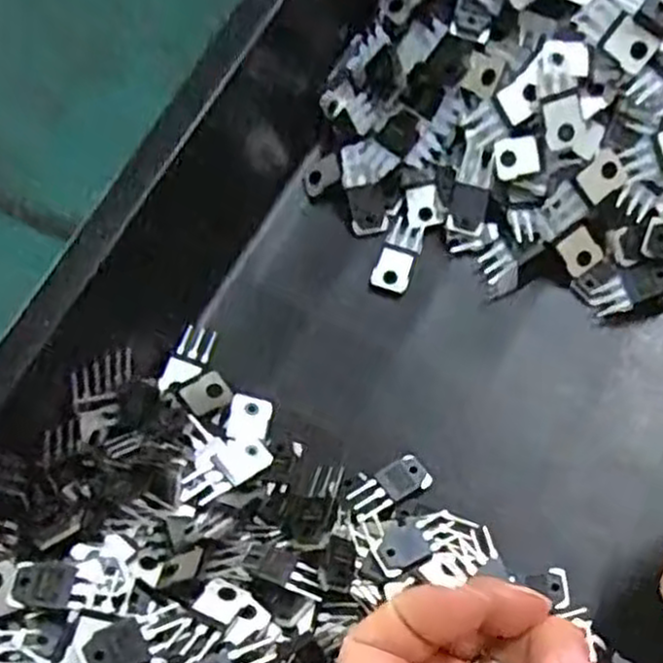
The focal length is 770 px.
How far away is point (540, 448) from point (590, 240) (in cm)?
9.2

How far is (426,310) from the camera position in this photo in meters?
0.34

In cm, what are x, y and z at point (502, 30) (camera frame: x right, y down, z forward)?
(7.3, -11.8, 34.6)

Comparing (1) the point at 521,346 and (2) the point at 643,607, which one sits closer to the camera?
(2) the point at 643,607

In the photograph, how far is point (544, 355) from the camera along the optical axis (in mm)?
327

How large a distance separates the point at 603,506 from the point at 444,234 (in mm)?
140

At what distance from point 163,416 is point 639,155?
0.22 metres

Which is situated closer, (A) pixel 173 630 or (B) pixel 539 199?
(A) pixel 173 630

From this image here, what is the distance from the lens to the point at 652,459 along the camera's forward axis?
0.29m

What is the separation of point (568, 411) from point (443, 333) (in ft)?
0.21

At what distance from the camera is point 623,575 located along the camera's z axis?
0.906 ft

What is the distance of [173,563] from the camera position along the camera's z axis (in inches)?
11.05

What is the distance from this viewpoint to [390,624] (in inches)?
8.10

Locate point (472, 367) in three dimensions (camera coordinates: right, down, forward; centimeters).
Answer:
(6.1, 1.6, 32.7)

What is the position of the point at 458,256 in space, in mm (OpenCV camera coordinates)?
(58, -31, 353)

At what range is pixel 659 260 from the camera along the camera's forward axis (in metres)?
0.32

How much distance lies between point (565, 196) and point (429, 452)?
11.9 centimetres

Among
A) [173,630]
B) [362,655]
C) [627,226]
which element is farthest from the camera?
[627,226]

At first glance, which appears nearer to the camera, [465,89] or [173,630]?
[173,630]

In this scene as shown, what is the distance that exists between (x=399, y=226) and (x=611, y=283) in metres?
0.10

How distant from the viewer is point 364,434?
0.32m

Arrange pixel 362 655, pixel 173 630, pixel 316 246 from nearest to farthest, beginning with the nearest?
1. pixel 362 655
2. pixel 173 630
3. pixel 316 246

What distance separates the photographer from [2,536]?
0.920 ft
